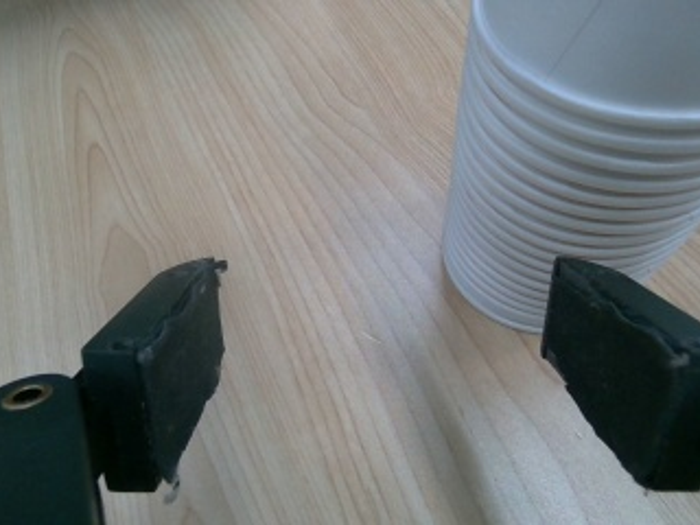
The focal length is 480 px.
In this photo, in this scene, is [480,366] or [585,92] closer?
[585,92]

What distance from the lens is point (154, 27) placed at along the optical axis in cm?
29.1

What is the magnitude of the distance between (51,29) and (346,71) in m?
0.204

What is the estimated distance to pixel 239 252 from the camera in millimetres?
201

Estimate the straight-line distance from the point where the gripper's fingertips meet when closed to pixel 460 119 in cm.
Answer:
5.3

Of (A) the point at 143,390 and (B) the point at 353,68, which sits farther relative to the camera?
(B) the point at 353,68

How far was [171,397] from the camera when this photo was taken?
2.85 inches

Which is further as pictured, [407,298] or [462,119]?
[407,298]

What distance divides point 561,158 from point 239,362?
0.422 ft

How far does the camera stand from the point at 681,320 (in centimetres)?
7.2

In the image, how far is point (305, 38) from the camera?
26.9 cm

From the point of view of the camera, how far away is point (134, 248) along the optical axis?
208 mm

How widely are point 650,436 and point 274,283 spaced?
14.4cm

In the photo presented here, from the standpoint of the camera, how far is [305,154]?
225mm

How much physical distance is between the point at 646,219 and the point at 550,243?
0.023 metres

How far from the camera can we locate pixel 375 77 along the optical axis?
0.246 m

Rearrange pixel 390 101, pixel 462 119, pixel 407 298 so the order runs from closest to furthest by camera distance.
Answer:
1. pixel 462 119
2. pixel 407 298
3. pixel 390 101

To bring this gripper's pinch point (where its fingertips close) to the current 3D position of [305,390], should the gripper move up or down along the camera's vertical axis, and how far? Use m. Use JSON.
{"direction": "down", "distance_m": 0.039}

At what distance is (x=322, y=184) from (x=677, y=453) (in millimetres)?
170

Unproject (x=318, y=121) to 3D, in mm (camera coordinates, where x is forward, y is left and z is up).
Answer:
(235, 16, 70)

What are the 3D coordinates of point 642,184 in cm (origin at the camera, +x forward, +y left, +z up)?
(9.9, -6.1, 1.6)

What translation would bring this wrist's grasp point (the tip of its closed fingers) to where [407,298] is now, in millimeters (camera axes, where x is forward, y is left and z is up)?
(69, -14, -7)

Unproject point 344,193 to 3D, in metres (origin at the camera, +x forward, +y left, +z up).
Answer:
(0.210, 0.003, 0.030)

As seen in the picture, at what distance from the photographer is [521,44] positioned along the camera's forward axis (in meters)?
0.091

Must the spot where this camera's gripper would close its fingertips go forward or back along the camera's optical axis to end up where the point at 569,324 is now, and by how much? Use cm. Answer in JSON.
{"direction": "back", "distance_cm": 2.3}

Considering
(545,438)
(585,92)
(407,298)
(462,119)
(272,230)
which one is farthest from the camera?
(272,230)

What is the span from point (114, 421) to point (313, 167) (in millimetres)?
169
